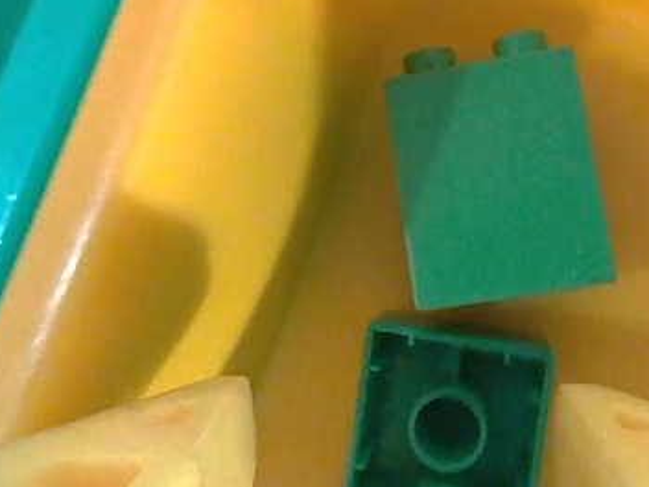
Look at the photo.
From the middle of the image, which direction, left or right, should a sideways sweep go so that it meets the yellow-orange bin at (218, 225) on its way to the border? -> left
The dark green lego at (496, 168) would end up on which side, right or left, if the picture were turned through 360°? -> right
